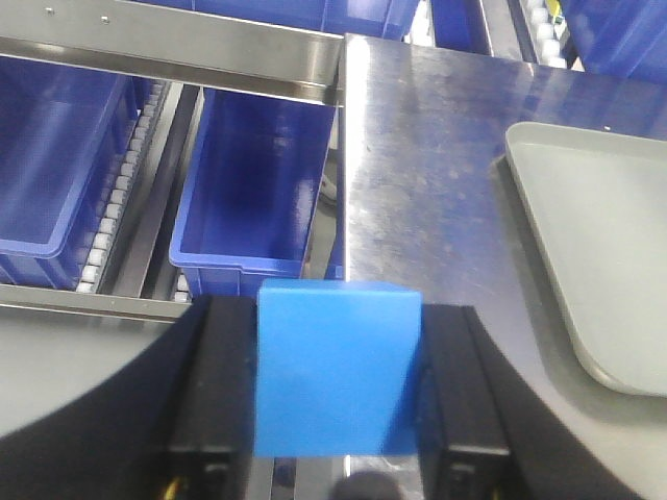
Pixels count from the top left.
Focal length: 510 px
Please report the distance between the lens and the point at (582, 273). Answer: about 354 millimetres
Camera-wise, the point at (588, 350) or the point at (489, 365), which is closer? Answer: the point at (489, 365)
Where along the depth axis is the point at (585, 444), counting from the camera? Answer: about 278 millimetres
Range to the small matte blue cube at (339, 369)? Answer: about 104 millimetres
depth from camera for the point at (534, 385) Answer: about 293 millimetres
